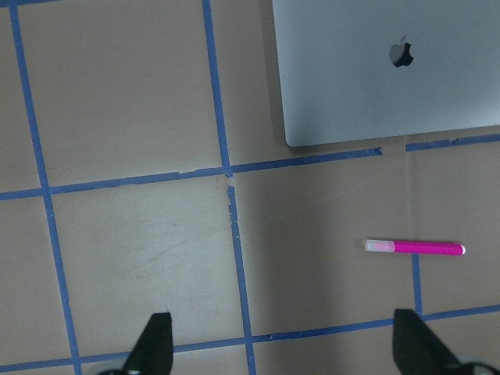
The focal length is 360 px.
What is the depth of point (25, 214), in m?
0.476
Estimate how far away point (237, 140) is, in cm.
47.2
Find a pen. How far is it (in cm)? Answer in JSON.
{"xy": [413, 248], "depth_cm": 48.2}
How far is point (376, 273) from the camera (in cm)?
49.7
